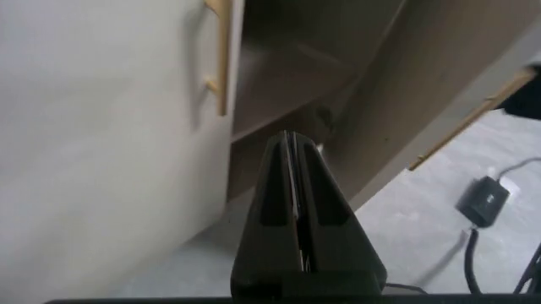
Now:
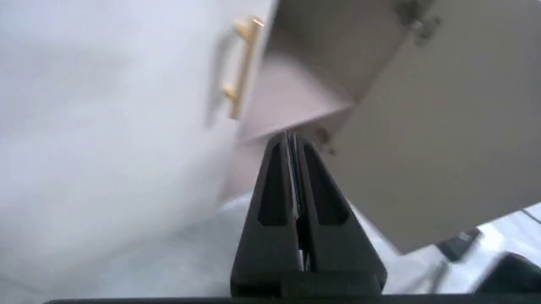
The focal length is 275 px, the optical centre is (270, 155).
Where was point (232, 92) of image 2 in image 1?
[215, 84]
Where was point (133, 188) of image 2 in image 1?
[125, 208]
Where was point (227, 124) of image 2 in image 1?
[217, 121]
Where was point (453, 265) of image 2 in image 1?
[483, 230]
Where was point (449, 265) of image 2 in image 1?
[479, 231]
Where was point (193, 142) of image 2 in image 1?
[181, 147]
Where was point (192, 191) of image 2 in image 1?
[193, 198]
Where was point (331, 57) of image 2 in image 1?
[324, 28]
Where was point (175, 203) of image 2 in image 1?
[178, 214]
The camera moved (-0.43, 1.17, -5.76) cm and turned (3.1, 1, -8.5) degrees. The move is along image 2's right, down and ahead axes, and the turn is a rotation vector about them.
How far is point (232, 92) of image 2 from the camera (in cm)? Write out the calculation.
In image 1: (215, 84)
Lens distortion: small
Corrected for the turn = (215, 84) rotated by (-3.1, -1, 8.5) degrees = (221, 92)
Parallax in x = 221 − 232 = -11 px
Pixels from centre = 221 − 270 = -49 px
Depth = (focal length × move right − pixels from centre × move ahead) ÷ parallax = (275 × (-0.43) − (-49) × (-5.76)) ÷ (-11) = (-118.25 − 282.24) ÷ (-11) = -400.49 ÷ (-11) = 36.4 cm
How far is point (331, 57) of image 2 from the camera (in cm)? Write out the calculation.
In image 1: (324, 28)
Lens distortion: small
Corrected for the turn = (324, 28) rotated by (-3.1, -1, 8.5) degrees = (335, 55)
Parallax in x = 335 − 331 = 4 px, too small to triangulate
Depth ≈ 74.5 cm
